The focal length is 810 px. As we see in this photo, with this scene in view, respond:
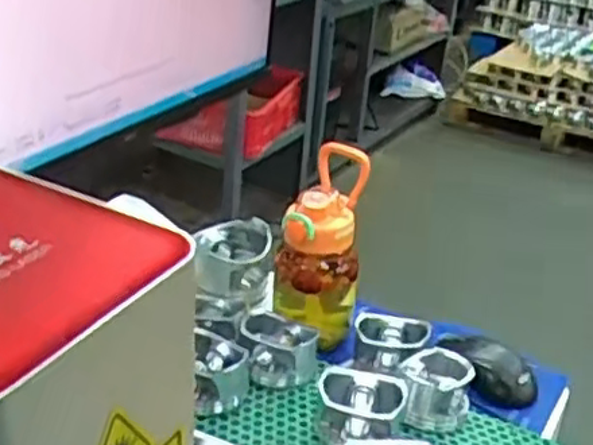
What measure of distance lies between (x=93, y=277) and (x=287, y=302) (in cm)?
63.9

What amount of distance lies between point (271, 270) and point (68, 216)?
642mm

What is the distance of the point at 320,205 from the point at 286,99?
1.829 m

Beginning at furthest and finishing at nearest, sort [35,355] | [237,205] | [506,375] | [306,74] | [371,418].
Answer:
[306,74] > [237,205] > [506,375] > [371,418] > [35,355]

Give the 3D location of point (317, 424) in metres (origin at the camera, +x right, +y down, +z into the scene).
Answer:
(0.018, 0.178, 0.717)

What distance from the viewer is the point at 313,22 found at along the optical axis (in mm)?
2344

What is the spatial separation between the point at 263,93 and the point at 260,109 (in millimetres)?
65

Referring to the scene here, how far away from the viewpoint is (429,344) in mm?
801

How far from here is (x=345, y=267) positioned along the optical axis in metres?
0.840

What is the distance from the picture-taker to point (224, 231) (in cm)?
95.7

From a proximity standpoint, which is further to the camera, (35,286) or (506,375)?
(506,375)

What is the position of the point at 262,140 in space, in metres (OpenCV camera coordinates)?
(-0.103, -0.245, 2.431)

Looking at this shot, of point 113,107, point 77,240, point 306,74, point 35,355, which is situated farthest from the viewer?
point 306,74

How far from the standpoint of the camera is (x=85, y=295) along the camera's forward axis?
0.774 ft

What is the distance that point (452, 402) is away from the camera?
0.737 m

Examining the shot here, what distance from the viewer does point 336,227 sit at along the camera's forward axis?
815 mm

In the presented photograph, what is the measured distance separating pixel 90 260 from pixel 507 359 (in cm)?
65.0

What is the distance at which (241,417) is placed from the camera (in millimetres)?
735

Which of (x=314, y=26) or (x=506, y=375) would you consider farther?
(x=314, y=26)

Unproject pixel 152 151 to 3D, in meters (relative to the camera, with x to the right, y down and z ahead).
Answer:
(-0.437, -0.215, 2.458)

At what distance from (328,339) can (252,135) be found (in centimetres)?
154.9

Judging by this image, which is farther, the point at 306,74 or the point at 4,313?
the point at 306,74

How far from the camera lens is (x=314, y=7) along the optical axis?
92.00 inches
